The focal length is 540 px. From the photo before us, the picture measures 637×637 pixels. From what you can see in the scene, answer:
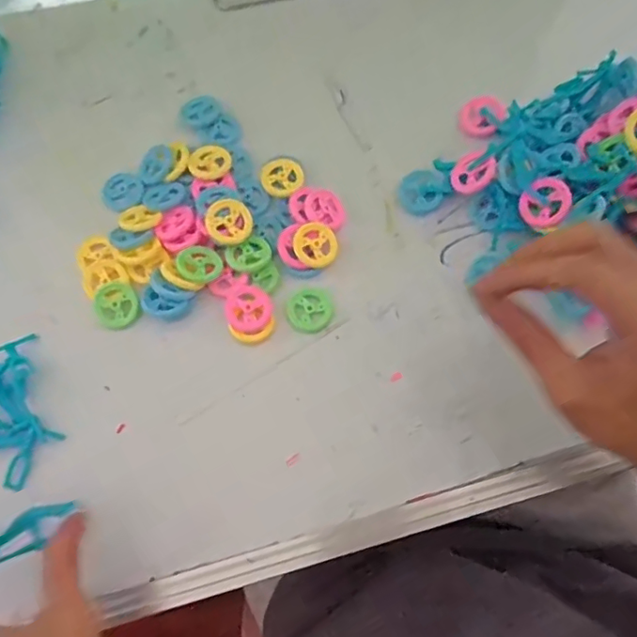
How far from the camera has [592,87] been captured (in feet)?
1.298

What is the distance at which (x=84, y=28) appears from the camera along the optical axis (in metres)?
0.448

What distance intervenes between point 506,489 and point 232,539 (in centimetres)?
16.4

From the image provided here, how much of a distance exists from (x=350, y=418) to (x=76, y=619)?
18.4 cm

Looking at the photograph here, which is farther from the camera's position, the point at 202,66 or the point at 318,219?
the point at 202,66

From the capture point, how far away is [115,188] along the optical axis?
390 mm

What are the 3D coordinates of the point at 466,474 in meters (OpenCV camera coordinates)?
(0.089, 0.094, 0.320)

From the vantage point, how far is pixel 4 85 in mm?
424

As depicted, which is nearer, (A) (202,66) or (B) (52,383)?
(B) (52,383)

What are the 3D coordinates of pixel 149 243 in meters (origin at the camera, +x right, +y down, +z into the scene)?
(-0.113, -0.049, 0.369)

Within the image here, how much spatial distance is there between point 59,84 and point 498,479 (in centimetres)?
42.2

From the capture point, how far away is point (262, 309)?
0.354 m

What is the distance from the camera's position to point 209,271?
35.9cm

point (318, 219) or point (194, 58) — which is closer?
point (318, 219)

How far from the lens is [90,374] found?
34.7 centimetres

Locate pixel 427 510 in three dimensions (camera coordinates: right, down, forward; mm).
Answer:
(65, 116, 318)

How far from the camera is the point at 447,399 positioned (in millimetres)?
335

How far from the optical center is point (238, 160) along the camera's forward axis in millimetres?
395

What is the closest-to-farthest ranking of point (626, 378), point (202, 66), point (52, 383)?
1. point (626, 378)
2. point (52, 383)
3. point (202, 66)

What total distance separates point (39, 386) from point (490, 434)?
282 mm

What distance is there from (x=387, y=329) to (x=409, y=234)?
7.1 cm

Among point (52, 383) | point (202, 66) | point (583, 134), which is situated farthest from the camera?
point (202, 66)

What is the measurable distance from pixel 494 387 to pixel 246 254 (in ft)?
0.587
